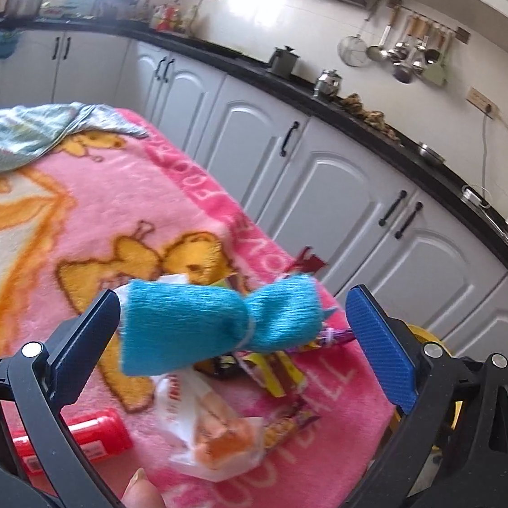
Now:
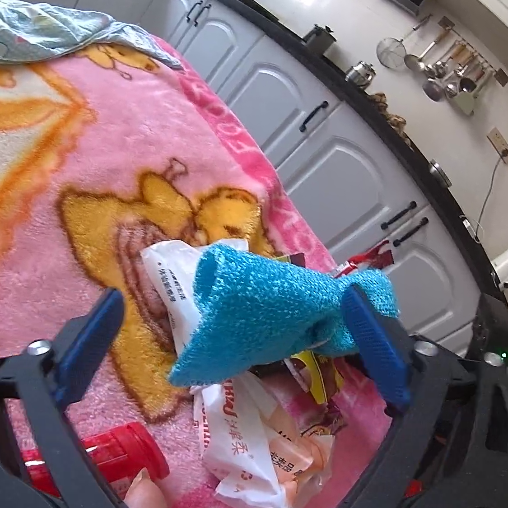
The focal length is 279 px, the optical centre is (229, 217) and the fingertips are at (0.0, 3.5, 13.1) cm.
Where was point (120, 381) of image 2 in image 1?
[106, 384]
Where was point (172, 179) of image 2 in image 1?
[141, 237]
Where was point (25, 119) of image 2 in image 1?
[24, 216]
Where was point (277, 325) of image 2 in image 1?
[175, 326]
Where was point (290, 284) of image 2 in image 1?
[182, 298]
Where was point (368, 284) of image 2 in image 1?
[285, 288]
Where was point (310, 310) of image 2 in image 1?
[200, 314]
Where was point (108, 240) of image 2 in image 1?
[94, 291]
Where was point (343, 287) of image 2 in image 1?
[259, 295]
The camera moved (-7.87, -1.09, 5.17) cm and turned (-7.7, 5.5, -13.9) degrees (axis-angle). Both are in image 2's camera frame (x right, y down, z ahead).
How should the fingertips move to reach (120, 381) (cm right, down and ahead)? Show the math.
Match in image 1: (106, 384)
Lens distortion: too large to triangulate
Depth ≈ 12.4 cm
Right of the camera ≈ -5.9 cm
Down from the camera ≈ 8.9 cm
Offset = (right, down, depth) − fingertips = (-5.9, 8.9, 12.4) − (0.0, 3.5, 13.1) = (-5.9, 5.4, -0.7) cm
Between the fingers? no
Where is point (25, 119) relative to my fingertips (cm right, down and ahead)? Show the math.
Match in image 1: (24, 216)
Lens distortion: too large to triangulate
Depth ≈ 18.2 cm
Right of the camera ≈ -17.5 cm
Down from the camera ≈ -8.4 cm
Offset = (right, down, depth) − fingertips = (-17.5, -8.4, 18.2) − (0.0, 3.5, 13.1) = (-17.5, -11.9, 5.1) cm
Between the fingers? no
